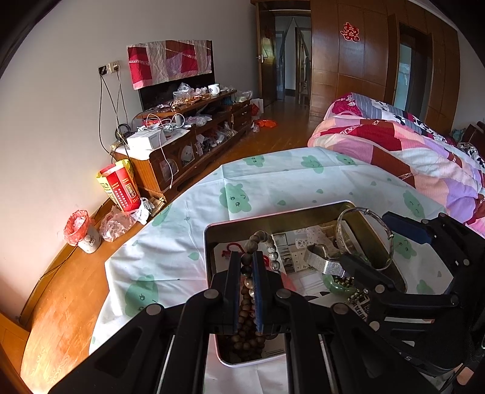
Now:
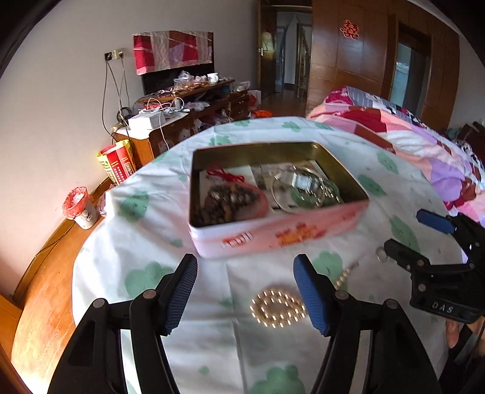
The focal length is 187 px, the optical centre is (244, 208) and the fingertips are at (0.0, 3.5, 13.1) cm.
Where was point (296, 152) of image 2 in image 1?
[325, 214]
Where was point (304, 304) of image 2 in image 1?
out of view
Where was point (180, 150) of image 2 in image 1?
[186, 208]
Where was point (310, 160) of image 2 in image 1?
[341, 220]
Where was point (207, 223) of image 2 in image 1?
[238, 349]
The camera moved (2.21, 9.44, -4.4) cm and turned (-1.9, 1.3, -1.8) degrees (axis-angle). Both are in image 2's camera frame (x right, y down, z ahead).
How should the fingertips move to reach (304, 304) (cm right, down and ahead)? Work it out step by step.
Same point in image 1: out of view, so can't triangulate
Estimated depth ≈ 14.2 cm
Right of the camera ≈ 5.2 cm
Down from the camera ≈ 8.4 cm
From the fingertips = (right, down, depth) − fingertips = (5.2, 8.4, 14.2) − (0.0, 3.5, 13.1) = (5.2, 4.9, 1.1) cm
Would closing now pinch that exact spot? no
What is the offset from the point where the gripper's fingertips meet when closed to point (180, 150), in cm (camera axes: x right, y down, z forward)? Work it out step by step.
Same point in image 1: (186, 208)
Lens distortion: too large to triangulate
Estimated depth ≈ 32.0 cm
Right of the camera ≈ -11.8 cm
Down from the camera ≈ -10.8 cm
From the fingertips = (right, down, depth) − fingertips = (-11.8, -10.8, 32.0) − (0.0, 3.5, 13.1) = (-11.8, -14.3, 18.9) cm
Would closing now pinch that exact spot? no
